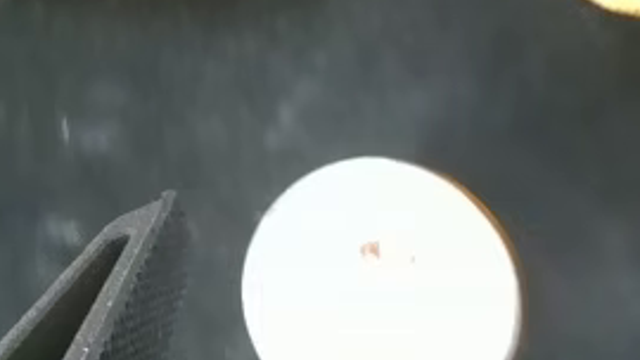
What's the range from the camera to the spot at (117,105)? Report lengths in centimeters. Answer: 28.2 centimeters.
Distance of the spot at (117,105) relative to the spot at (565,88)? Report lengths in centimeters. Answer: The distance is about 15.4 centimeters.
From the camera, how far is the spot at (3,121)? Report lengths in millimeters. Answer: Looks like 289 millimeters.
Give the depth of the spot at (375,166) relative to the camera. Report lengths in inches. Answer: Looks like 6.8 inches.
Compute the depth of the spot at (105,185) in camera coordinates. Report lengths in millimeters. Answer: Roughly 279 millimeters.
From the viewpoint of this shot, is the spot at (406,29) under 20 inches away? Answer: yes
